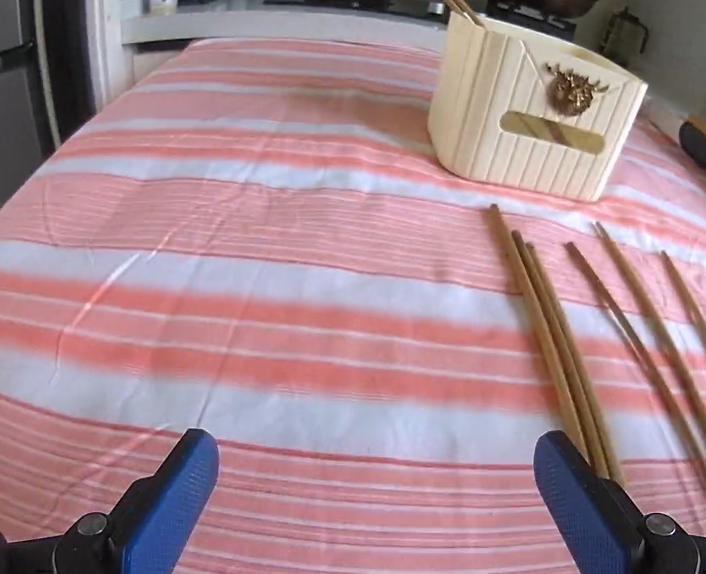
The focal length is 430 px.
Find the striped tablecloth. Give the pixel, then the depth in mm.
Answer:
[239,310], 206 mm

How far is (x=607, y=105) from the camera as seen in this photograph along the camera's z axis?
274 mm

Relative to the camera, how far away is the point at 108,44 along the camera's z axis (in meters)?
0.572

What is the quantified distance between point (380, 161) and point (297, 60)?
31.4cm

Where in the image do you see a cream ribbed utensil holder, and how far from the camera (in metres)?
[537,129], 0.298 metres

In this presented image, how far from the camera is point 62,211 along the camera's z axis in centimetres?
25.0

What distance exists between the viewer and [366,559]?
0.128 metres

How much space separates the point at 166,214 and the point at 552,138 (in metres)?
0.289

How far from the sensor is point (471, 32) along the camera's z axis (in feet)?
0.884

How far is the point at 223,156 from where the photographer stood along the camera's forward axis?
312 millimetres

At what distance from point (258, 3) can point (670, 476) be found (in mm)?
892

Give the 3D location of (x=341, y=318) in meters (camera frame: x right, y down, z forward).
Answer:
(-0.005, 0.015, 0.209)

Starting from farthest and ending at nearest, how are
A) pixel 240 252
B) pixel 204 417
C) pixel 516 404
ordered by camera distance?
1. pixel 240 252
2. pixel 516 404
3. pixel 204 417

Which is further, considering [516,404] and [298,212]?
[298,212]

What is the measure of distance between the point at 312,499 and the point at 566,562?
0.343ft

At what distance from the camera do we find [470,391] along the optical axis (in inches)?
7.33

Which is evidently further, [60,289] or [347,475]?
[60,289]

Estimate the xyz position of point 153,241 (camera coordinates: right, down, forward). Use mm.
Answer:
(-119, -28, 235)

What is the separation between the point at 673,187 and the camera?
1.379 feet
